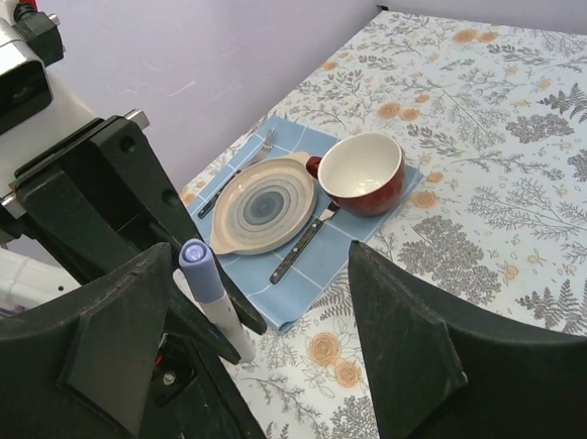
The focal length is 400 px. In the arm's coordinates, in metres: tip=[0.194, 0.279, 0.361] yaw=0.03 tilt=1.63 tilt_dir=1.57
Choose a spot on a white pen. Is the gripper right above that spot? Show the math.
White pen: pixel (197, 264)
Where the gripper would land: below the image
Gap right in the image ≈ -0.019 m
Gap up in the image ≈ -0.006 m, ignoring height (the point only appears above the landing spot because of the viewpoint)
Image right, in the arm's axes = (cos(yaw), sin(yaw)) = (cos(0.03), sin(0.03)) = (1.000, 0.030)
Image up, in the arm's axes = (-sin(yaw), cos(yaw)) = (-0.030, 1.000)
Move = gap right × image right + gap up × image up = -0.019 × (1.000, 0.030) + (-0.006) × (-0.030, 1.000) = (-0.019, -0.007) m
Goal = tip + move = (0.194, 0.279) + (-0.019, -0.007) = (0.175, 0.272) m
Length of the move = √((-0.019)² + (-0.007)²) = 0.02025 m
Lined up (within 0.02 m)? 0.02025 ≥ 0.02, so no
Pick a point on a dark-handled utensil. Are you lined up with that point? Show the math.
Dark-handled utensil: pixel (311, 231)
Where the gripper would land: below the image
Gap right in the image ≈ -0.090 m
Gap up in the image ≈ 0.283 m
Image right, in the arm's axes = (cos(yaw), sin(yaw)) = (cos(0.03), sin(0.03)) = (1.000, 0.030)
Image up, in the arm's axes = (-sin(yaw), cos(yaw)) = (-0.030, 1.000)
Move = gap right × image right + gap up × image up = -0.090 × (1.000, 0.030) + 0.283 × (-0.030, 1.000) = (-0.098, 0.280) m
Goal = tip + move = (0.194, 0.279) + (-0.098, 0.280) = (0.096, 0.559) m
Length of the move = √((-0.098)² + 0.280²) = 0.297 m
Lined up (within 0.02 m)? 0.297 ≥ 0.02, so no
